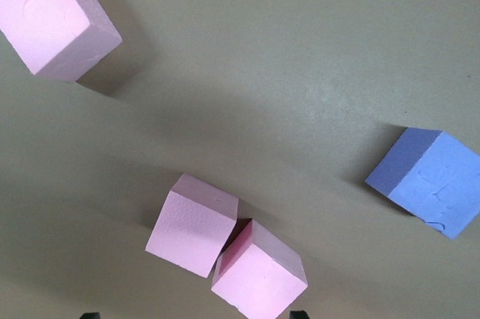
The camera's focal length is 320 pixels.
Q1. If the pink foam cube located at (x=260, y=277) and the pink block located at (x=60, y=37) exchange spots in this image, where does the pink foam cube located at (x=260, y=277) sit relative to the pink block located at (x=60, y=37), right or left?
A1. left

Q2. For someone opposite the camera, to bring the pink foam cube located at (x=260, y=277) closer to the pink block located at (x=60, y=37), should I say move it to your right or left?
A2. right

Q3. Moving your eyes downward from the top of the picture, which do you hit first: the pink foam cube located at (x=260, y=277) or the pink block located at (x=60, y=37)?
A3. the pink block

